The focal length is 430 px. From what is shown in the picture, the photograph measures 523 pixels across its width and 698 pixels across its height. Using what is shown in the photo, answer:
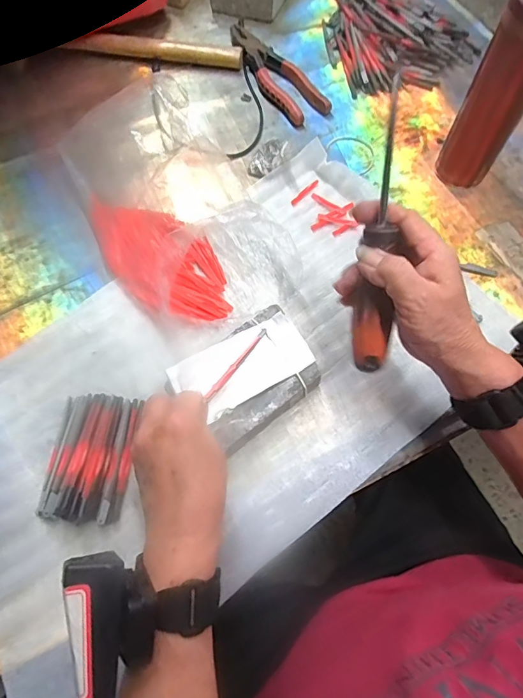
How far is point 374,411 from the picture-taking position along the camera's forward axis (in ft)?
1.304

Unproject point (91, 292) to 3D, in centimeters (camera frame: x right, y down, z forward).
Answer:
(-17.8, -5.9, 45.3)

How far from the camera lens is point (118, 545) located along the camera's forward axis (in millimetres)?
360

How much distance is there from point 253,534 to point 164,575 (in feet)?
0.327

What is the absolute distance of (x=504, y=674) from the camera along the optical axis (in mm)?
197

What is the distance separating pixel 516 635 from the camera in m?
0.214

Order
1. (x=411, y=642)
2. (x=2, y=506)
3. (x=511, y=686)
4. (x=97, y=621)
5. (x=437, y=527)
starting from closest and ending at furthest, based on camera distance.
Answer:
(x=511, y=686) → (x=97, y=621) → (x=411, y=642) → (x=2, y=506) → (x=437, y=527)

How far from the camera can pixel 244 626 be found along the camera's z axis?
386 mm

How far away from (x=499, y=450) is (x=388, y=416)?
4.02 inches

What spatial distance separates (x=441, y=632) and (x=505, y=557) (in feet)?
0.683

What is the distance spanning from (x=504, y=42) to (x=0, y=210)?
53.6 centimetres

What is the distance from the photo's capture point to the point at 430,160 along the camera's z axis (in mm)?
529

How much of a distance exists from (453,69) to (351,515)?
23.61 inches

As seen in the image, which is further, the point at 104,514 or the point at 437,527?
the point at 437,527

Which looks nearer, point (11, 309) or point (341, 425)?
point (341, 425)

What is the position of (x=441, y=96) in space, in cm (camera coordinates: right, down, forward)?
(23.8, -33.3, 57.1)

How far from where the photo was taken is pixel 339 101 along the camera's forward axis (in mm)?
567

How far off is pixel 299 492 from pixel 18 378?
0.934 ft

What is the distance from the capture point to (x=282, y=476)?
0.372 m

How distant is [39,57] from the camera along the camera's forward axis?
587mm

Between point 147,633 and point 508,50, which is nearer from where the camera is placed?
point 147,633

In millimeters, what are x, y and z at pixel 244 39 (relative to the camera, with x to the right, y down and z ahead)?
(-23, -425, 595)

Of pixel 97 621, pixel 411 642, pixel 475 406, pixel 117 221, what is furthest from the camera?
pixel 117 221
